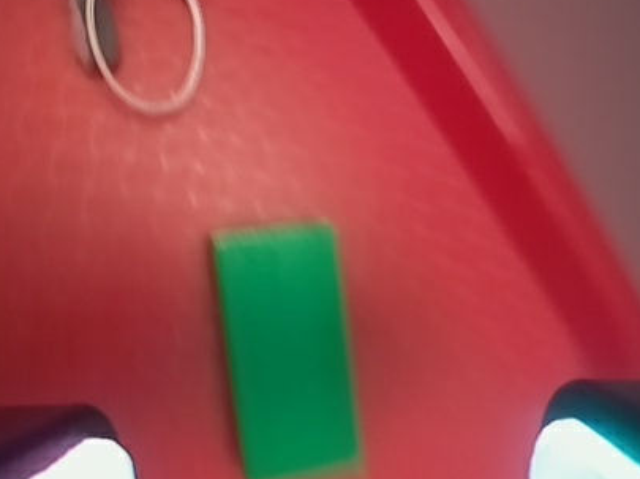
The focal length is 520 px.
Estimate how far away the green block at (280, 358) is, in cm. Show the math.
Real size ≈ 3.4 cm
Edges: (227, 365), (350, 349)
Size in the image = √((350 - 227)² + (365 - 349)²) = 124 px
Depth = focal length · real size / size in the image = 520 · 3.4 / 124 = 14.3 cm
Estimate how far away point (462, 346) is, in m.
0.166
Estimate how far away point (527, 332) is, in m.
0.172
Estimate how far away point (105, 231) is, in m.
0.136
